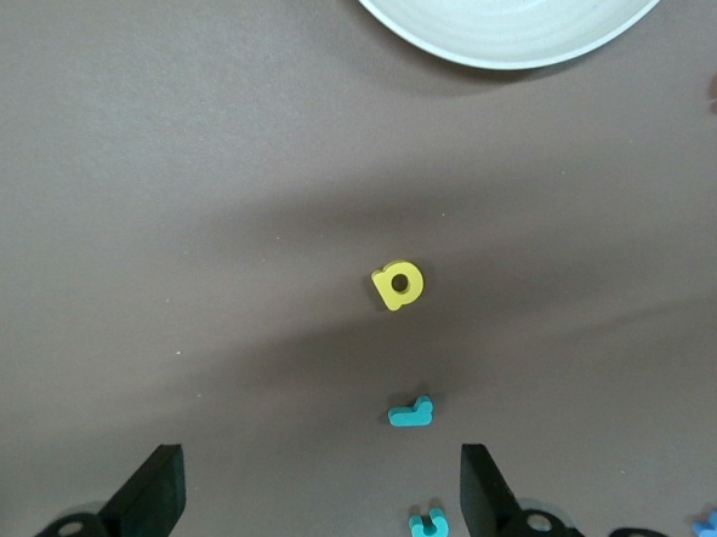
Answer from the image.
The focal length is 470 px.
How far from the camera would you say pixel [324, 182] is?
9.9 in.
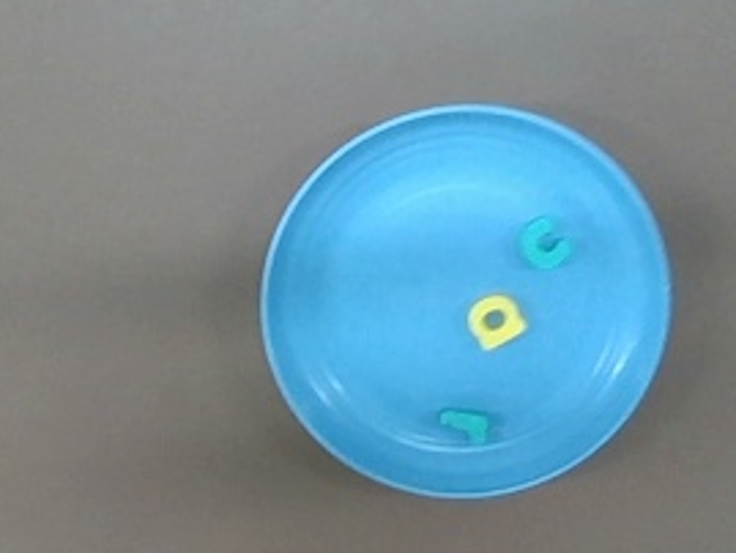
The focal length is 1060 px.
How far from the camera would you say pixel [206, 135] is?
21.0 in.
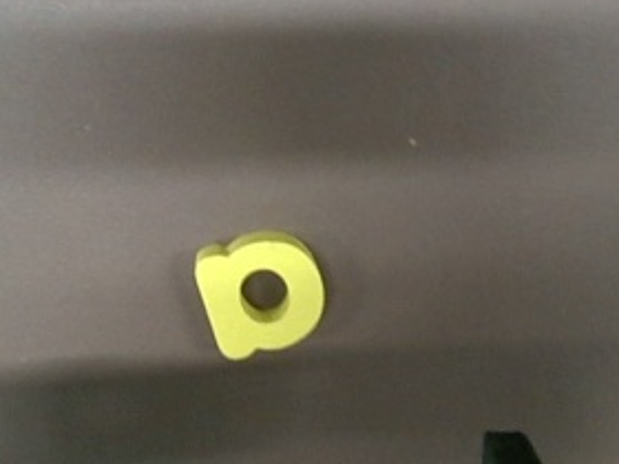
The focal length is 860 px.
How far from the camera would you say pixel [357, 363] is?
7.8 in.
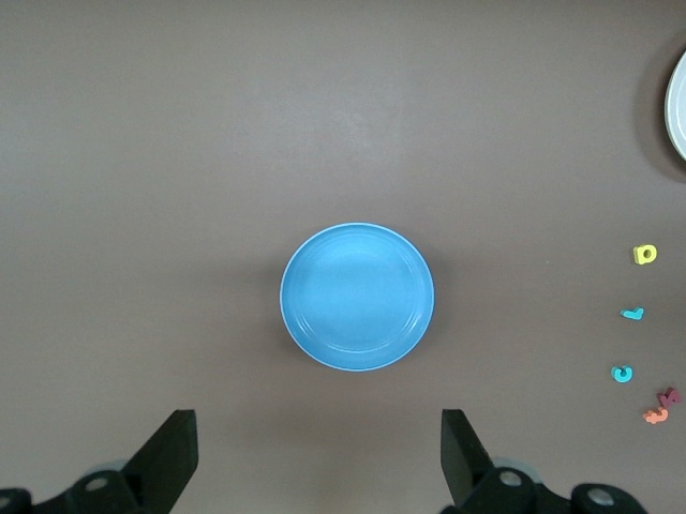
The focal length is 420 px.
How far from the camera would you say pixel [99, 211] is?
21.1 in.
